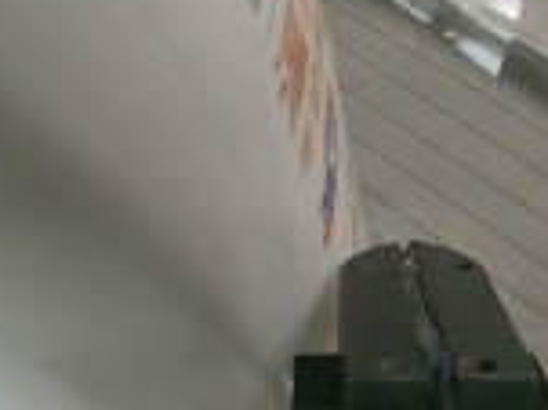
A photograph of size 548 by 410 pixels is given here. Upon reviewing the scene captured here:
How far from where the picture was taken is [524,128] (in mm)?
198

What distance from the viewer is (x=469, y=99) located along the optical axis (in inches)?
8.05

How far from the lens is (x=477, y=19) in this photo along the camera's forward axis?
8.46 inches

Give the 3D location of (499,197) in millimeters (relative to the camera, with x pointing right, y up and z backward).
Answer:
(55, 2, -190)

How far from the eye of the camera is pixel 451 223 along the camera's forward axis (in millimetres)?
189

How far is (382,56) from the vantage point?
21.5cm

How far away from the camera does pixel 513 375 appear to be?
0.08 m

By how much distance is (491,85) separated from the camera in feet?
0.67

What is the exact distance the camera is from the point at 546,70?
0.671 feet

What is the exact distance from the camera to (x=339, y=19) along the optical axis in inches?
8.76
